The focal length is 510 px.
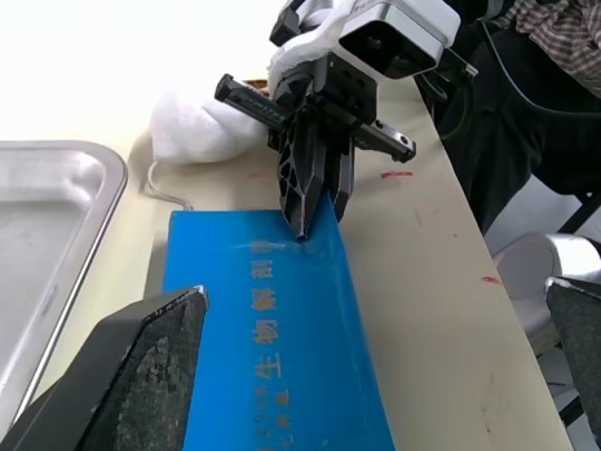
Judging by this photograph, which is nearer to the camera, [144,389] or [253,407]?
[144,389]

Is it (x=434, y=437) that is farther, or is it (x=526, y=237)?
(x=526, y=237)

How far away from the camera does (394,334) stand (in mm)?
223

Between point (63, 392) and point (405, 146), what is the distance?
0.248 metres

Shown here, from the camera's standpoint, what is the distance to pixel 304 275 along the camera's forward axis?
240 millimetres

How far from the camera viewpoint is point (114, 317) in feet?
0.252

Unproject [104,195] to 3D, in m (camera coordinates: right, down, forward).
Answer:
(-0.105, -0.016, 0.279)

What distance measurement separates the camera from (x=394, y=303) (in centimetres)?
23.7

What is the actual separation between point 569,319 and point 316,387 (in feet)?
0.406

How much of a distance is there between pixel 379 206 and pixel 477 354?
10.9cm

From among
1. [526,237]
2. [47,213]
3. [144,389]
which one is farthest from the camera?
[526,237]

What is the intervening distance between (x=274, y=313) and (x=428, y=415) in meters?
0.077

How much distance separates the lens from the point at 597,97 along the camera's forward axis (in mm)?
779

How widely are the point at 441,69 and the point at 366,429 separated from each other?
0.624 ft

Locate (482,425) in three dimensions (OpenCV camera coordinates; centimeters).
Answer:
(7.0, 7.7, 18.9)

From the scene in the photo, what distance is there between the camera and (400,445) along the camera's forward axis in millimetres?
185

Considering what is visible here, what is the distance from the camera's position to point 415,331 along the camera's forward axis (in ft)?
0.736

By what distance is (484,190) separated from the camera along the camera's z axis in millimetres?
842

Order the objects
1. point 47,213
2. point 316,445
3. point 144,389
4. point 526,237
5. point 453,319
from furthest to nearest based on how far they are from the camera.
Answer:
1. point 526,237
2. point 47,213
3. point 453,319
4. point 316,445
5. point 144,389

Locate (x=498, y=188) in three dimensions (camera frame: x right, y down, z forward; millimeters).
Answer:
(330, -62, 836)

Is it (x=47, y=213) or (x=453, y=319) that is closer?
(x=453, y=319)

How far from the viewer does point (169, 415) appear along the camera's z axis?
79 millimetres

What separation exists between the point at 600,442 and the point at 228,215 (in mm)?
211
